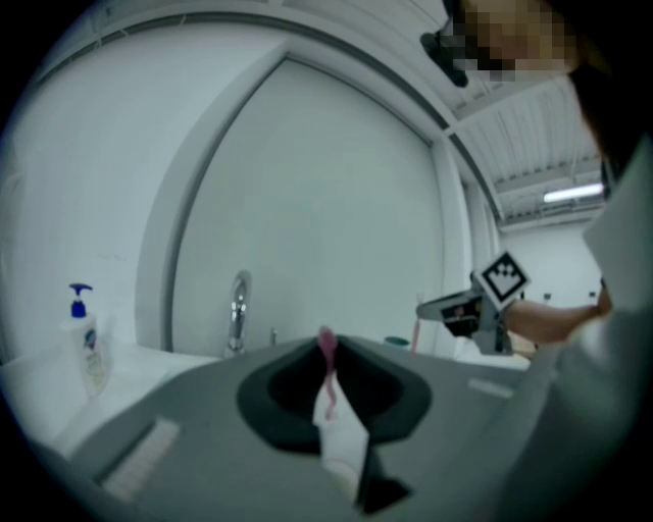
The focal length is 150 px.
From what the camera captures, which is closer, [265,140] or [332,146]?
[265,140]

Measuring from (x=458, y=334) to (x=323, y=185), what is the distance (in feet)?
2.11

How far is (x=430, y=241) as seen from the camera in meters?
0.94

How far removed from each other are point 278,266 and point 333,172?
18.35 inches

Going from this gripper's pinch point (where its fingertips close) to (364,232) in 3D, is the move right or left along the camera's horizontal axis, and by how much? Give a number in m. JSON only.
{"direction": "right", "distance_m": 0.158}

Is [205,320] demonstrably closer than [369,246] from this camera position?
Yes

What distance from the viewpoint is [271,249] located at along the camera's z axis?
487 mm

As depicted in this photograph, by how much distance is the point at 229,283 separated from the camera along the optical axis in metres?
0.42

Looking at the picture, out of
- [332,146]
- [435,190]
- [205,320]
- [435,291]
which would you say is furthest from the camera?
[435,190]

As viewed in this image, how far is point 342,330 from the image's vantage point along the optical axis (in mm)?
580

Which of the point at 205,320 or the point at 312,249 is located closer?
the point at 205,320

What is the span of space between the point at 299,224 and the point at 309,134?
456 mm

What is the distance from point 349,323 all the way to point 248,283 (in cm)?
50.9

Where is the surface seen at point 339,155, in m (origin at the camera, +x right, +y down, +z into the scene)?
(0.056, -0.504, 0.646)

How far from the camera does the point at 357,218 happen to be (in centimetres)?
65.7

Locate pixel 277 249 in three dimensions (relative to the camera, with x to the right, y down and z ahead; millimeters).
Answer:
(-167, -40, 494)

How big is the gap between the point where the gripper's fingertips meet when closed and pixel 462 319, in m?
0.25

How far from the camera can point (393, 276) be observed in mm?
734

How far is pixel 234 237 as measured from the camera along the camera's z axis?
1.428 feet

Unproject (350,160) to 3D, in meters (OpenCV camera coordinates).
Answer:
(0.113, -0.496, 0.674)

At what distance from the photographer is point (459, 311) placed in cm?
20.0

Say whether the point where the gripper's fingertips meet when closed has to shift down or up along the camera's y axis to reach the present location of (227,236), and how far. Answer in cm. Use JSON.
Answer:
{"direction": "up", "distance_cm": 13.2}

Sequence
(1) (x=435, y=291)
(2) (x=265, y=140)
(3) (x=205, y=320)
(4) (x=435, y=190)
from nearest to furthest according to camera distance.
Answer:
(3) (x=205, y=320) < (2) (x=265, y=140) < (1) (x=435, y=291) < (4) (x=435, y=190)

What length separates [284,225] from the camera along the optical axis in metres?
0.51

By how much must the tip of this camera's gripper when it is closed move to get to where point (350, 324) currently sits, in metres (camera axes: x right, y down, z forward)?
(0.086, 0.208, 0.490)

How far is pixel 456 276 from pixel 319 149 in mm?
1239

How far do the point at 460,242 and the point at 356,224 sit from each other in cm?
95.4
